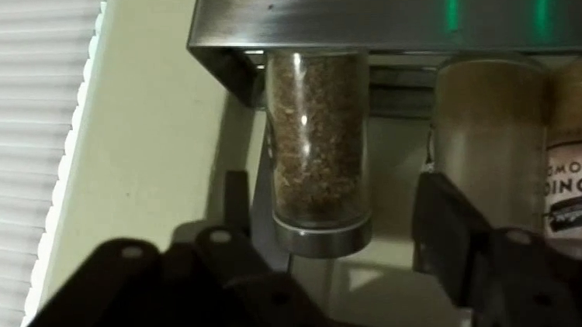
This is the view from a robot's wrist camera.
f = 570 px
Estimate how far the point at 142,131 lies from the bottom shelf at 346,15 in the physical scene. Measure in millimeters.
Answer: approx. 142mm
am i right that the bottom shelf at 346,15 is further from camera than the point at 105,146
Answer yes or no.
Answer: no
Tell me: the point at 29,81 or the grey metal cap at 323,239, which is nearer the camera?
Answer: the grey metal cap at 323,239
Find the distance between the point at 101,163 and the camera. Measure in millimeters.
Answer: approx. 311mm
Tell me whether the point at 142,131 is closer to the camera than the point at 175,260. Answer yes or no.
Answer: no
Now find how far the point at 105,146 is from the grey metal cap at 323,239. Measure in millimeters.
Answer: approx. 144mm
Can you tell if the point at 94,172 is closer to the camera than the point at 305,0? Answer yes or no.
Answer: no
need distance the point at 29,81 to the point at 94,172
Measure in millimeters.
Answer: approx. 213mm
